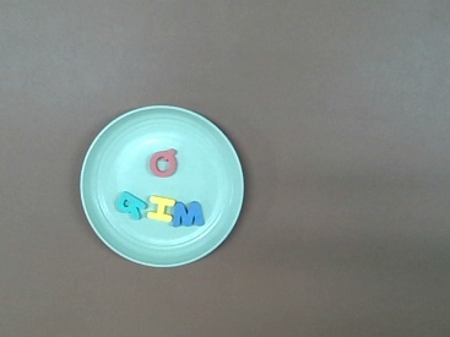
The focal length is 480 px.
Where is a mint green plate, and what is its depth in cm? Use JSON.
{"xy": [207, 175], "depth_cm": 59.5}
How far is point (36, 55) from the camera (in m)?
0.58
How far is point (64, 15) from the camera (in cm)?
56.7
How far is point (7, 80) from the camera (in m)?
0.58
